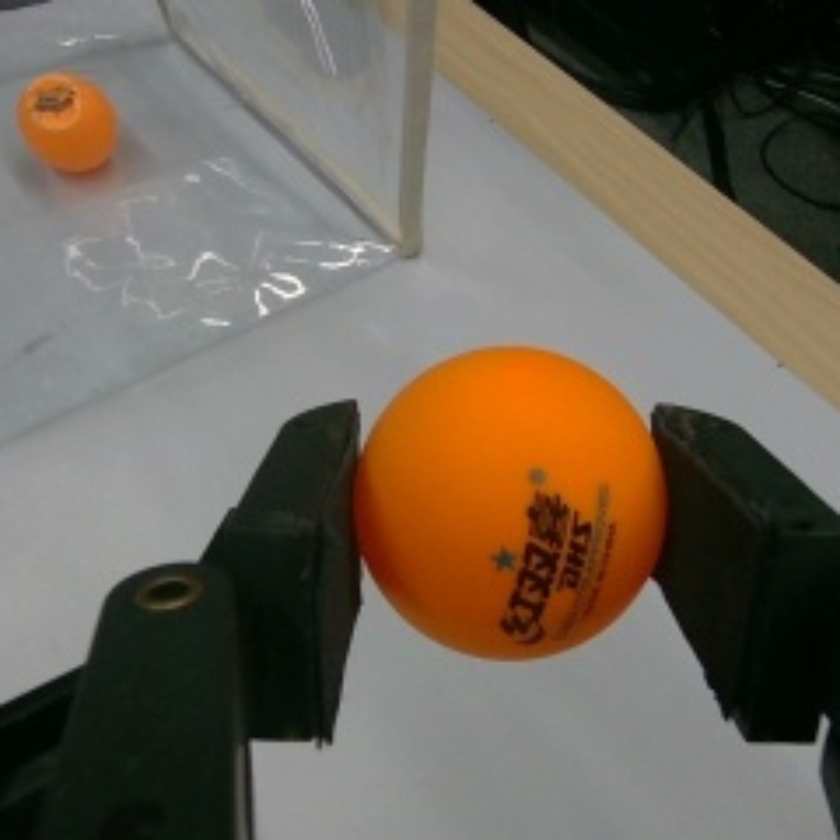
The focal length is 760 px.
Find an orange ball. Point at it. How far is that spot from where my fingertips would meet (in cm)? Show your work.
Where the fingertips would meet: pixel (503, 463), depth ≈ 11.2 cm
Orange ball: pixel (64, 113), depth ≈ 32.3 cm
Forward = object depth − fingertip depth = 32.3 − 11.2 = 21.1 cm
Right of the fingertips ≈ -17.0 cm
Down from the fingertips ≈ -13.7 cm
Distance = √(forward² + right² + down²) = √(21.1² + (-17.0)² + (-13.7)²) = 30.4 cm
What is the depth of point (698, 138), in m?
1.529
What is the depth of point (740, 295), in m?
0.389
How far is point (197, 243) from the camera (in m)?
0.332
